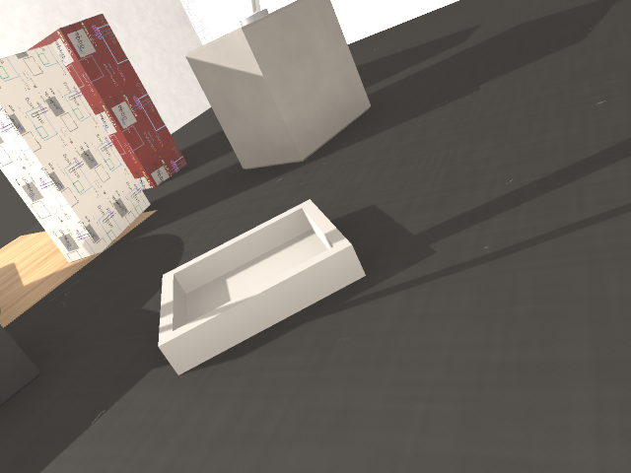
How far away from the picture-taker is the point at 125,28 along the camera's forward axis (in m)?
3.48

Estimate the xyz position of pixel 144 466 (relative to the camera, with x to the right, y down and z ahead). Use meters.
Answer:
(-0.062, 0.083, 0.186)

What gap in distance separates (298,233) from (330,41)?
0.780 ft

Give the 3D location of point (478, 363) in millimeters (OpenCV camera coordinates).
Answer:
(52, 40, 163)

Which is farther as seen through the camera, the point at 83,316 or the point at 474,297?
the point at 83,316

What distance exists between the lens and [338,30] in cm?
46.8

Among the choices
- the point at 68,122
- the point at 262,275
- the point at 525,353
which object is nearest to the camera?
the point at 525,353

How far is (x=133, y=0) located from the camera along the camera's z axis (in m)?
3.56

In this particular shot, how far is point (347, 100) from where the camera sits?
1.566 feet

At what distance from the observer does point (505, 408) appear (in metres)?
0.14

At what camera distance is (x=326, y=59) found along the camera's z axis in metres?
0.46

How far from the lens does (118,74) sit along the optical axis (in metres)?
0.57

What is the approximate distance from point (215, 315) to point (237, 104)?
0.27 m

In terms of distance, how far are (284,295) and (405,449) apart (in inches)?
3.87

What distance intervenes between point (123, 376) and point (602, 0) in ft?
1.73

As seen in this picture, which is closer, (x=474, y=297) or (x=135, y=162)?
(x=474, y=297)

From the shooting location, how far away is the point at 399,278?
0.22 m
